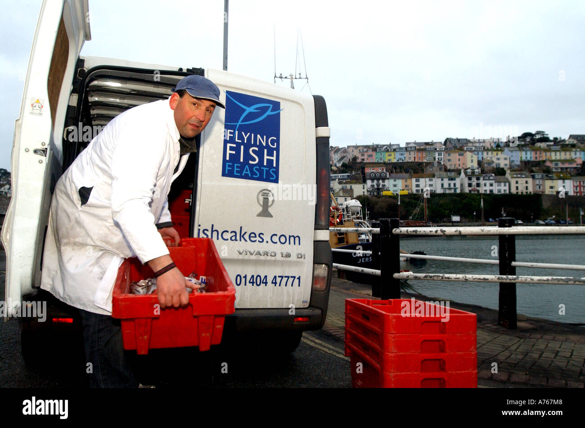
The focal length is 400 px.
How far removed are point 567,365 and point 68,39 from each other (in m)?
4.94

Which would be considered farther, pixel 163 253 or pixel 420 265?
pixel 420 265

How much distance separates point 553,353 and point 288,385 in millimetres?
2614

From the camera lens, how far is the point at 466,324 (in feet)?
8.41

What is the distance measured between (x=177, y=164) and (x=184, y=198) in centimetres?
383

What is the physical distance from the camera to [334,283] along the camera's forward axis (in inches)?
356

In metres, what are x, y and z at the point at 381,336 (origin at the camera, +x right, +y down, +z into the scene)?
(0.57, 0.78, 2.55)

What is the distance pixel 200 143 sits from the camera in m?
3.40

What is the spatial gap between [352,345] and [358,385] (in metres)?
0.29

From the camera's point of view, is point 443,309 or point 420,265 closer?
point 443,309

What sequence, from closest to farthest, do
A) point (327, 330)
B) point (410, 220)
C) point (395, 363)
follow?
point (395, 363)
point (327, 330)
point (410, 220)

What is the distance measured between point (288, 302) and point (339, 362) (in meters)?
0.92

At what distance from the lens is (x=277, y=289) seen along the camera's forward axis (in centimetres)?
360

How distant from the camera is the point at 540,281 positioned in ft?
13.6

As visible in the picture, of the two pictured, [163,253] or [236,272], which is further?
[236,272]

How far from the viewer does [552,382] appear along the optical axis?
3279 mm

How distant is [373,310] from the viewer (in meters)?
2.72

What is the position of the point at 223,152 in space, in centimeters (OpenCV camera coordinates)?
(-59, -52, 343)

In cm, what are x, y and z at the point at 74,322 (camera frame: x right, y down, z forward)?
(-159, 79, 292)

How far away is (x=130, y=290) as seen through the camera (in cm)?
221

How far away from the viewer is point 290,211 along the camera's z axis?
11.9 feet

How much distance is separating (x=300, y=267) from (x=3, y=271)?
36.5 feet

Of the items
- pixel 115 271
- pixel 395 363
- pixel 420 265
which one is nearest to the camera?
pixel 115 271
